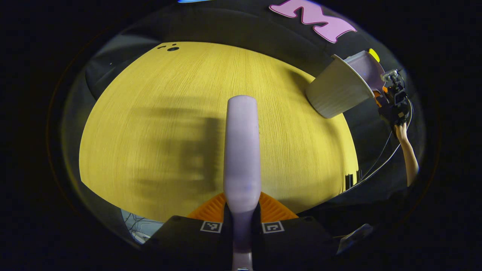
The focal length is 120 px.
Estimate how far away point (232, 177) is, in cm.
10.7
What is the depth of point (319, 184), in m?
0.267
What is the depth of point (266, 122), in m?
0.277
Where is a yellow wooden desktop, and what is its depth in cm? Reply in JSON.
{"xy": [150, 113], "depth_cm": 19.5}
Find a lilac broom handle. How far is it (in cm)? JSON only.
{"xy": [241, 150], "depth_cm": 11.6}
